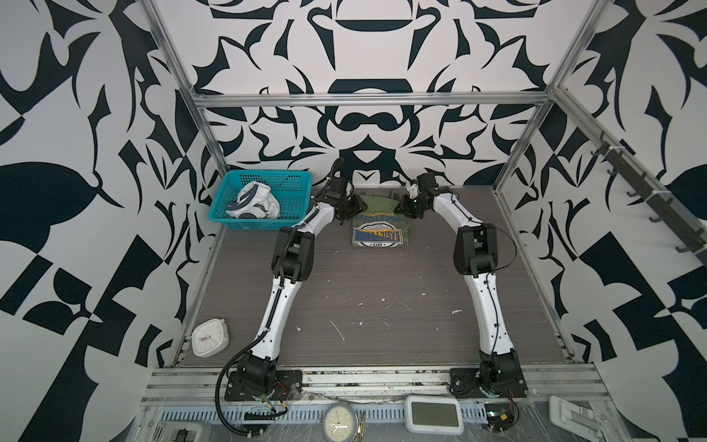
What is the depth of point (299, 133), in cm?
108.4
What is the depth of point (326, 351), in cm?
81.3
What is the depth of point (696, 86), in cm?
55.4
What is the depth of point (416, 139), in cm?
110.5
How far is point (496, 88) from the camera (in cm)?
94.8
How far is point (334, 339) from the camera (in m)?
0.836
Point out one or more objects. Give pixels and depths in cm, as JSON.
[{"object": "white digital timer", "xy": [423, 415], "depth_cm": 67.3}, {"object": "round analog clock", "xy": [339, 419], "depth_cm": 66.9}, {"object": "white plastic bracket", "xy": [565, 415], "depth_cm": 68.8}]
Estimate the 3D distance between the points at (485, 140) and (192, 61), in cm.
107.0
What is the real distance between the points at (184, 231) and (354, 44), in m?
0.812
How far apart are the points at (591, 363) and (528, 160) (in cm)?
70.1
